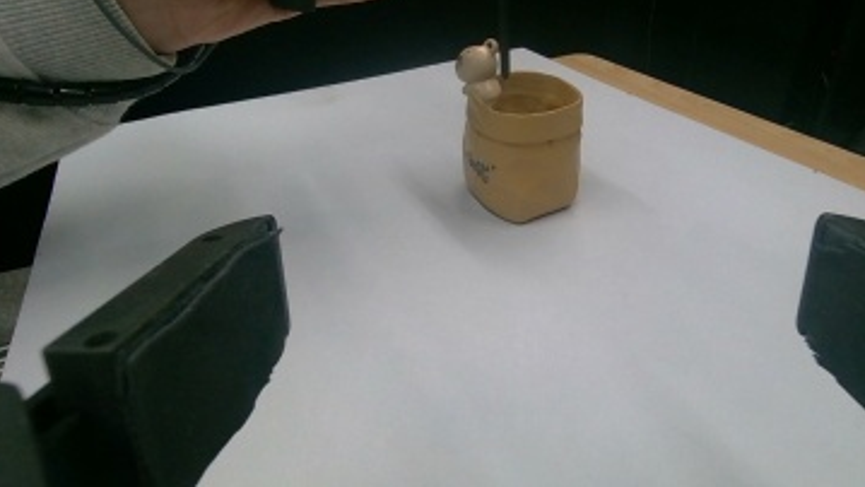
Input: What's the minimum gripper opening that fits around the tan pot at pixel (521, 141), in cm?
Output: 7.5 cm.
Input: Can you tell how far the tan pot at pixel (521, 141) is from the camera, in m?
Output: 0.309 m.
